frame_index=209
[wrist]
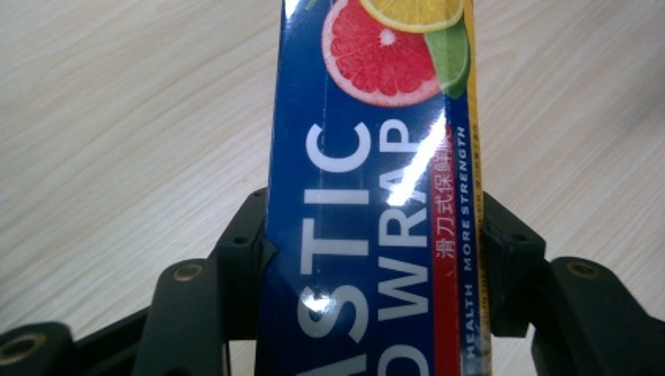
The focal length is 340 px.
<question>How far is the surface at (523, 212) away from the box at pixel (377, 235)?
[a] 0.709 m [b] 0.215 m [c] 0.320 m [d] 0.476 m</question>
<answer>[b] 0.215 m</answer>
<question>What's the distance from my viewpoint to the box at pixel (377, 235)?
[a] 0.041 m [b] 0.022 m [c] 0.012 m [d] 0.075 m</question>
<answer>[d] 0.075 m</answer>
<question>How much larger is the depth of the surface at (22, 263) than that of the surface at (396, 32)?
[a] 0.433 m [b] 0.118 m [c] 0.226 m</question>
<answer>[b] 0.118 m</answer>
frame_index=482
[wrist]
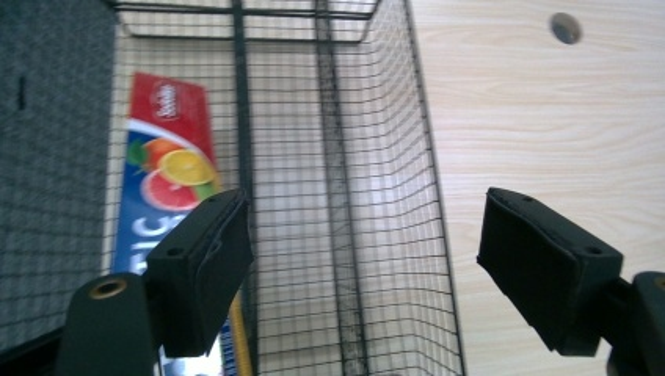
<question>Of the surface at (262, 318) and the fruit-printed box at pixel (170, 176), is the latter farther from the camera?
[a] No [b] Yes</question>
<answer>[a] No</answer>
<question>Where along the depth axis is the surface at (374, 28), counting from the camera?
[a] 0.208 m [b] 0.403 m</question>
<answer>[b] 0.403 m</answer>
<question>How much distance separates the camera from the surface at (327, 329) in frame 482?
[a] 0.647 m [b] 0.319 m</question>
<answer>[b] 0.319 m</answer>
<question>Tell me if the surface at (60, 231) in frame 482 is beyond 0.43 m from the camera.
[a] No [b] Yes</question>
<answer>[a] No</answer>
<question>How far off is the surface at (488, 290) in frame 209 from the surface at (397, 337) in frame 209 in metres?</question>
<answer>0.024 m</answer>
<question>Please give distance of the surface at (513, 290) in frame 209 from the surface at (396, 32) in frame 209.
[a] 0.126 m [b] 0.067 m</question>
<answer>[b] 0.067 m</answer>
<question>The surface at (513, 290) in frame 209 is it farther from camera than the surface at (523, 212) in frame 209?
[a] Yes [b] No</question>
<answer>[b] No</answer>
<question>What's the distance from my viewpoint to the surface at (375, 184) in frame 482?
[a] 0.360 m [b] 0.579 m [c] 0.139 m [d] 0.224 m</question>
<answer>[a] 0.360 m</answer>
